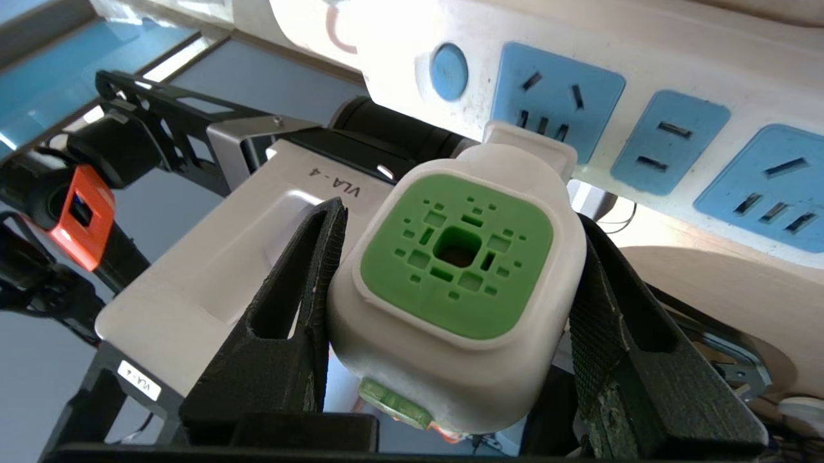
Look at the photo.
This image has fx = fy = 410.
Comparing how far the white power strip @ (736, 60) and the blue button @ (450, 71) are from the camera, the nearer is the white power strip.
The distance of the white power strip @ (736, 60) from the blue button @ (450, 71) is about 3 in.
